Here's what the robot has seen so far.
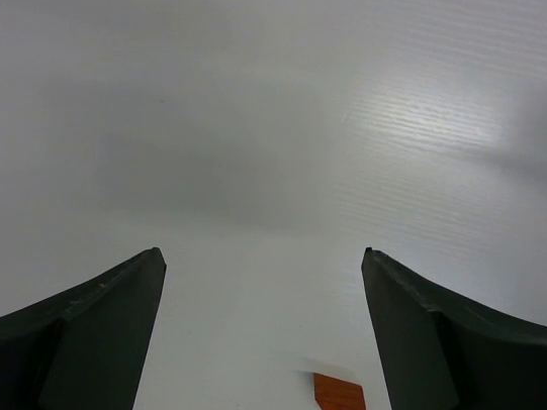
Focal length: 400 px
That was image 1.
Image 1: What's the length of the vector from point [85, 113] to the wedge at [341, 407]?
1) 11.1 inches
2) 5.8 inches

1

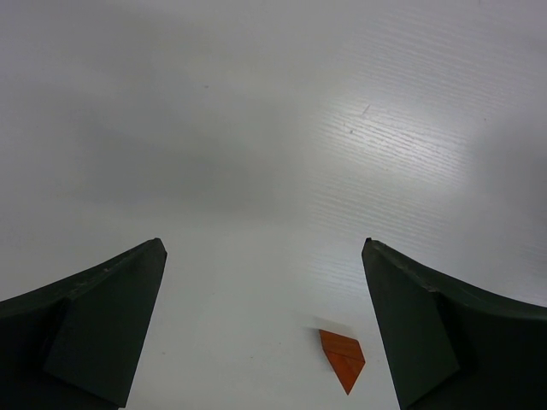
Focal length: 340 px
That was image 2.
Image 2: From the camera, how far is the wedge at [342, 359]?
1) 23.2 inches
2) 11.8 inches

2

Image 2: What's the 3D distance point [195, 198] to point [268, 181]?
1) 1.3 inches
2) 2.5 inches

2

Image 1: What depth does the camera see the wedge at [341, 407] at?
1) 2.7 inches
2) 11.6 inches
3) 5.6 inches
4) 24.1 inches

2

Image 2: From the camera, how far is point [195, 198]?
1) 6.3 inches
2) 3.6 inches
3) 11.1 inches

3

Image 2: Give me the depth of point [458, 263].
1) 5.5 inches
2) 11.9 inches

2

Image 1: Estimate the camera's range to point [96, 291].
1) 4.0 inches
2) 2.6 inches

1

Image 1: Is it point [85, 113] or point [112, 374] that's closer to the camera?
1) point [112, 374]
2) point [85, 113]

1

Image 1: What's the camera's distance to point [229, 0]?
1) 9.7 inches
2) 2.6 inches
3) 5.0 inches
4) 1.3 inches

1

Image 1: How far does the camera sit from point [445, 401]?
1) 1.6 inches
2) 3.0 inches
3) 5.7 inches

2

